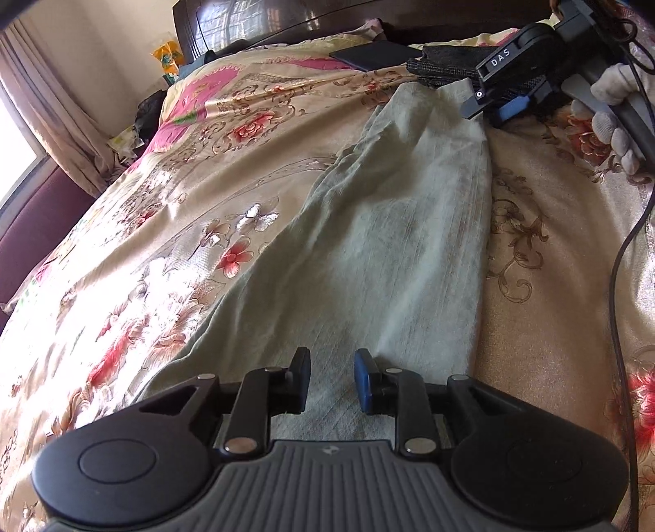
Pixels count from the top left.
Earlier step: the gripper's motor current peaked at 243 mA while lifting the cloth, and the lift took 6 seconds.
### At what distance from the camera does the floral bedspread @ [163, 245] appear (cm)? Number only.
35.2

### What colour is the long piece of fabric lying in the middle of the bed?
Pale grey-green

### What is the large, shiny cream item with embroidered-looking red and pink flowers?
It is a bedspread covering the bed.

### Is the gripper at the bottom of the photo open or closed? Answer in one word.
Open

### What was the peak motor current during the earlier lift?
The motor current peaked at 243 mA.

